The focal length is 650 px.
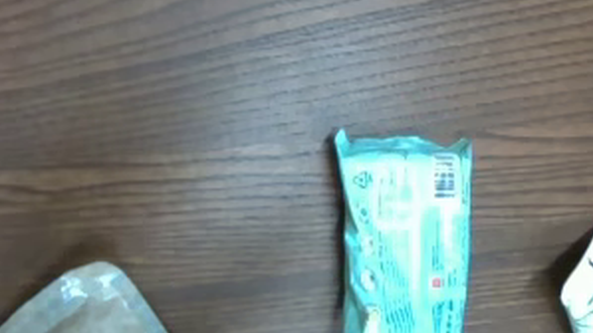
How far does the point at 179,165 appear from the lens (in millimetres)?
353

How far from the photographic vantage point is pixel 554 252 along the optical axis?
0.384 metres

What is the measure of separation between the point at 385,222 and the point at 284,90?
92mm

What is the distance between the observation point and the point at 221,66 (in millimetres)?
357

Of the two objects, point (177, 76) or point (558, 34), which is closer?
point (177, 76)

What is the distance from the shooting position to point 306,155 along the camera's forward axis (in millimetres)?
363

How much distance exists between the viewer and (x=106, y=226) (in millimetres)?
347

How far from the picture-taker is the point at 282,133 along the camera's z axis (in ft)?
1.185

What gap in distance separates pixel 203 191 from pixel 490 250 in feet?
0.566

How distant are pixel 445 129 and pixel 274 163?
102 millimetres

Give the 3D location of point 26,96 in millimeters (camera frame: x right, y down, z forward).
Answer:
(-139, -36, 343)

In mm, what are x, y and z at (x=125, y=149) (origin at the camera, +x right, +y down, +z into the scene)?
(-90, -9, 349)

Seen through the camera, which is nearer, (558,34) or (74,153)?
(74,153)

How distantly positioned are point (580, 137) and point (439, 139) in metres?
0.092

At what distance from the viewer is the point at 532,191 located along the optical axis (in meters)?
0.382

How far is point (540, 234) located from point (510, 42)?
118mm

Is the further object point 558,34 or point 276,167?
point 558,34

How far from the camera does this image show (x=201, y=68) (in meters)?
0.355

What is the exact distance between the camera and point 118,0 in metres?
0.350

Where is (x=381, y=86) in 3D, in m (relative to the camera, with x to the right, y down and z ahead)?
(0.049, -0.046, 0.370)

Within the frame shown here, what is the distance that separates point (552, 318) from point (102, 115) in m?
0.288
